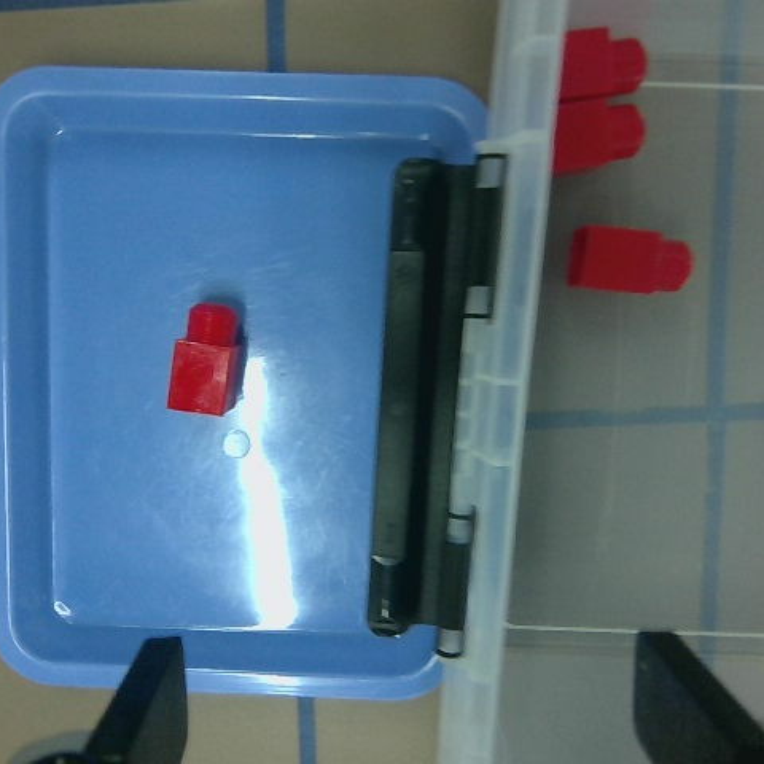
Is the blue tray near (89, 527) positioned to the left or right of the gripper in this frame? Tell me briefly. Left, judging by the image.
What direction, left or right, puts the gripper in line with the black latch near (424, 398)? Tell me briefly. Easy: right.
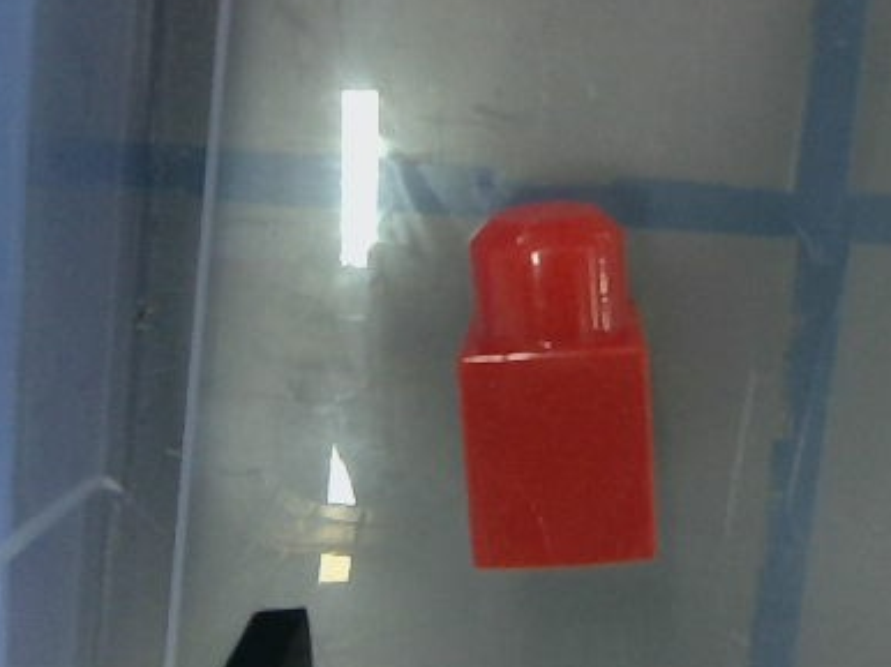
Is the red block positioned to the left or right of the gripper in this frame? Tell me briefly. Left, judging by the image.
